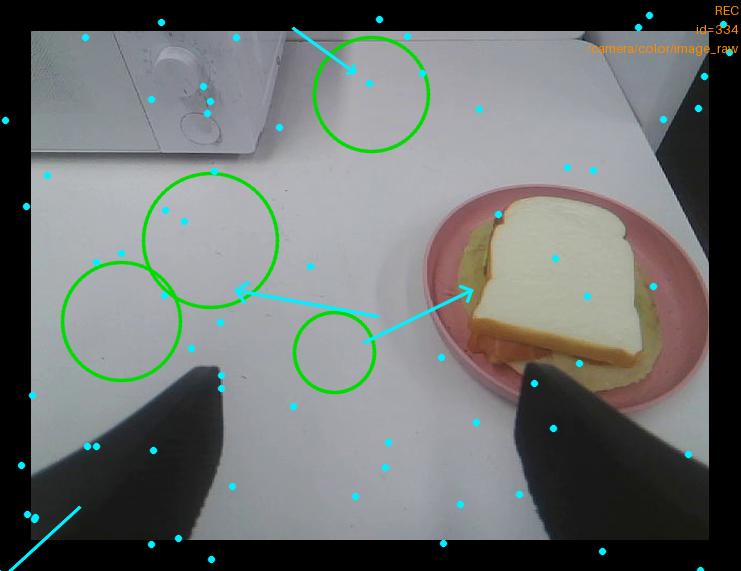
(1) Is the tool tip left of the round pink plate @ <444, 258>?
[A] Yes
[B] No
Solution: A
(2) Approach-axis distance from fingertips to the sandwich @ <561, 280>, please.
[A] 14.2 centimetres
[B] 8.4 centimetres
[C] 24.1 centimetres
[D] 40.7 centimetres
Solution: C
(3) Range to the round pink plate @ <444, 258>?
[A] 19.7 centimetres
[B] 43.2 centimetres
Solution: B
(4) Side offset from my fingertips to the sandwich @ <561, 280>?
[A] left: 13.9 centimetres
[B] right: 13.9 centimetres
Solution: B
